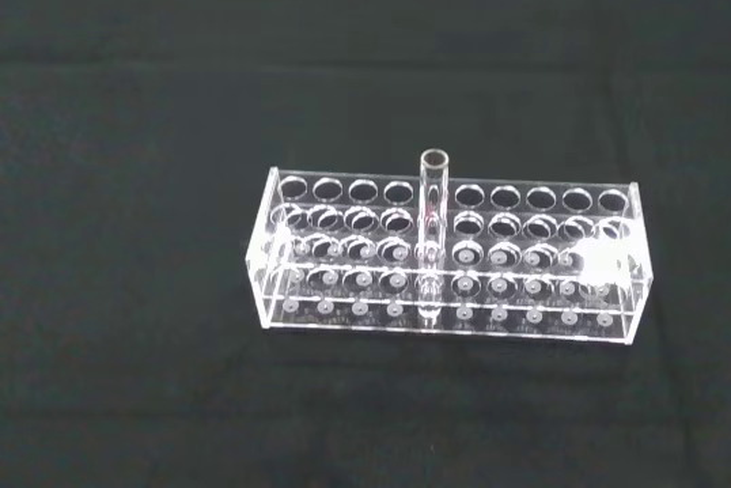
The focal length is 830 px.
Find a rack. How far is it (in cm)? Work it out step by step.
Pixel: (544, 305)
Endpoints: (251, 234), (648, 252)
Size in the image = sqrt((648 - 251)^2 + (252 - 234)^2) = 397 px
Physical size ≈ 25.0 cm
Distance from the camera = focal length * physical size / size in the image = 830 * 25.0 / 397 = 52.3 cm
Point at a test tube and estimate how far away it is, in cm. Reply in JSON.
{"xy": [432, 230], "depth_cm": 51.0}
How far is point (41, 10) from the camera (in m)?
0.83
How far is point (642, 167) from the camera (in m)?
0.68
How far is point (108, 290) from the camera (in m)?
0.59
